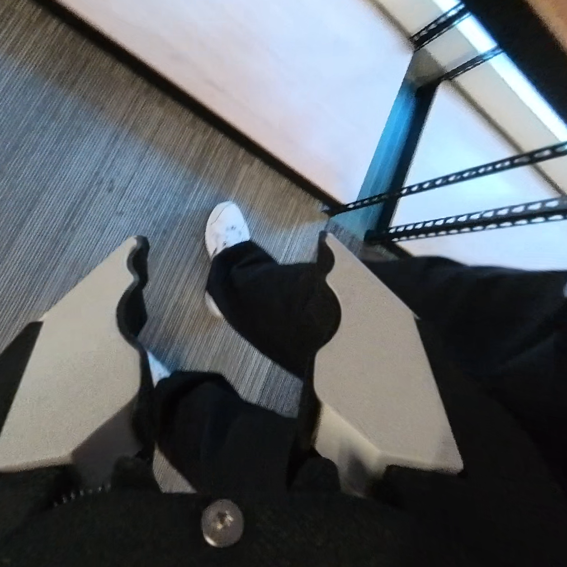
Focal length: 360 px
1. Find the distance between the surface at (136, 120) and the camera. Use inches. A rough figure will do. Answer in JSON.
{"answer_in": 33}
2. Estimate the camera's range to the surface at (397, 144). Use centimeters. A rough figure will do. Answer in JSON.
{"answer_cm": 128}
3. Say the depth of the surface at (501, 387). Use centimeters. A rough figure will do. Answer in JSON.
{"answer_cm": 33}
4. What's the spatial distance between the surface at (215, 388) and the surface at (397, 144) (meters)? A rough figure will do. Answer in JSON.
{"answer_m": 1.04}
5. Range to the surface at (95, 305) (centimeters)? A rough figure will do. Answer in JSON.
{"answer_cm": 9}
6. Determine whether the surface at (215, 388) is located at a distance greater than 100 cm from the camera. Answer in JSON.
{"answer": false}
